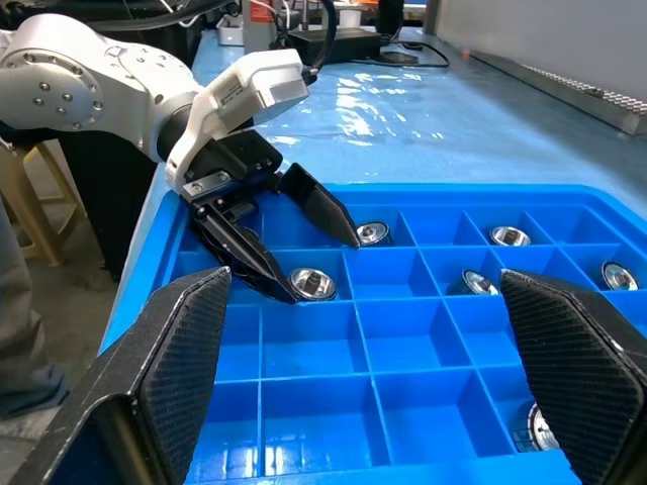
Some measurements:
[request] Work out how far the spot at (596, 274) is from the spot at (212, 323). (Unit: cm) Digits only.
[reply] 27.0
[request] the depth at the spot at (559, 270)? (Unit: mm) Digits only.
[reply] 259
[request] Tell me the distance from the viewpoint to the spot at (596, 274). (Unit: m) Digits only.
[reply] 0.260
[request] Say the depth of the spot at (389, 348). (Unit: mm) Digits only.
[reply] 226
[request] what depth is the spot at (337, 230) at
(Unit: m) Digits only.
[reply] 0.258
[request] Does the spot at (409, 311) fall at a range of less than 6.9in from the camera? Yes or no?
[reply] no
